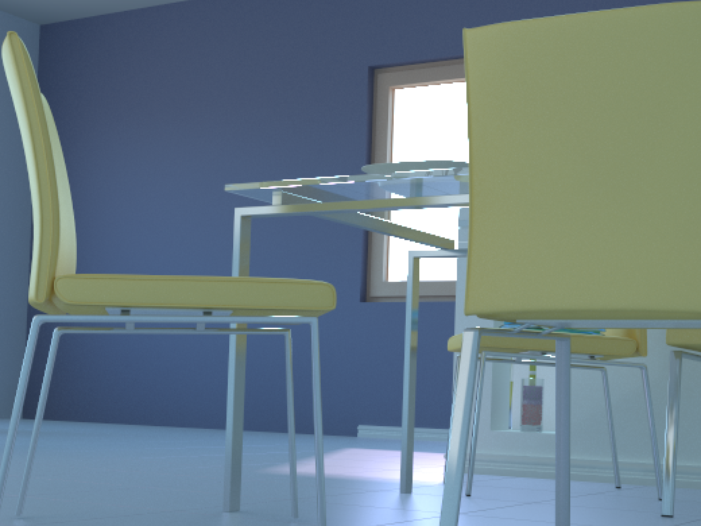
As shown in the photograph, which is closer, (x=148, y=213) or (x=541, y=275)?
(x=541, y=275)

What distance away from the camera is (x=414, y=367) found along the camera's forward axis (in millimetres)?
2726

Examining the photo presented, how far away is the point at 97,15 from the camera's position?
301 inches

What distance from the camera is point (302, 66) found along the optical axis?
6.74 m

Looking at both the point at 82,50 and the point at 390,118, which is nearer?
the point at 390,118

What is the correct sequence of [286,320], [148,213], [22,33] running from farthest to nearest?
[22,33], [148,213], [286,320]

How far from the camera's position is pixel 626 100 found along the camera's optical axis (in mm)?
1459

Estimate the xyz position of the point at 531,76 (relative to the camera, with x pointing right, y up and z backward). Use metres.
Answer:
(0.23, 0.23, -1.52)

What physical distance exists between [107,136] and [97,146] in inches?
3.6

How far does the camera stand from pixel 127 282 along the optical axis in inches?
66.1

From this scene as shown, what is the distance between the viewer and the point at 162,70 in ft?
24.0

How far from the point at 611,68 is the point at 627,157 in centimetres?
11

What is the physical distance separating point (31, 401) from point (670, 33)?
672cm

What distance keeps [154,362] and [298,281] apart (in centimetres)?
552

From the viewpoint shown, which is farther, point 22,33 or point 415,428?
point 22,33

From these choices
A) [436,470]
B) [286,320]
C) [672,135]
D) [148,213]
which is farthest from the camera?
[148,213]

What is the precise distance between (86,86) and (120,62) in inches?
11.7

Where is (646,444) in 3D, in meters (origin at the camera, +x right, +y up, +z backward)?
(0.81, -0.49, -3.19)

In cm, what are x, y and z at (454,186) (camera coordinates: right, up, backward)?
(18, 13, -204)

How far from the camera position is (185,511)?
2141mm

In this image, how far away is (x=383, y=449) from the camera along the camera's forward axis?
191 inches

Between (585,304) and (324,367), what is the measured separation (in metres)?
5.01

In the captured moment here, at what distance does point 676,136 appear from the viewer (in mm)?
1437
